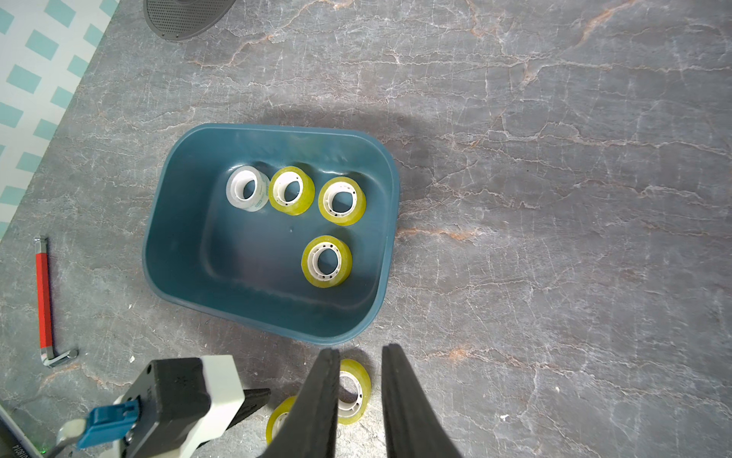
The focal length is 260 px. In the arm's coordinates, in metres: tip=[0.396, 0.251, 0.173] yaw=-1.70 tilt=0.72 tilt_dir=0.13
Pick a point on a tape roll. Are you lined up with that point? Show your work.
Tape roll: pixel (326, 242)
Spot straight below the gripper: (399, 319)
Error right in the image ~ -0.068 m
Error up in the image ~ 0.069 m
Image right, in the arm's axes = (cos(yaw), sin(yaw)) = (cos(-1.70), sin(-1.70)) = (-0.129, -0.992)
Image up, in the arm's axes = (-sin(yaw), cos(yaw)) = (0.992, -0.129)
Move = error right * image right + error up * image up = -0.068 * (-0.129, -0.992) + 0.069 * (0.992, -0.129) = (0.077, 0.059) m
Goal = tip + move = (0.396, 0.251) + (0.077, 0.059) = (0.473, 0.310) m
Distance to move = sqrt(0.077**2 + 0.059**2) = 0.097 m
Lined up (within 0.02 m)? 0.097 >= 0.02, so no
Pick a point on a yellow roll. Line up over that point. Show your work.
Yellow roll: pixel (341, 183)
Spot straight below the gripper: (399, 319)
Error right in the image ~ -0.054 m
Error up in the image ~ 0.125 m
Image right, in the arm's axes = (cos(yaw), sin(yaw)) = (cos(-1.70), sin(-1.70)) = (-0.129, -0.992)
Image up, in the arm's axes = (-sin(yaw), cos(yaw)) = (0.992, -0.129)
Move = error right * image right + error up * image up = -0.054 * (-0.129, -0.992) + 0.125 * (0.992, -0.129) = (0.131, 0.037) m
Goal = tip + move = (0.396, 0.251) + (0.131, 0.037) = (0.527, 0.288) m
Distance to move = sqrt(0.131**2 + 0.037**2) = 0.136 m
Lined up before the move (within 0.02 m)? 0.136 >= 0.02, so no
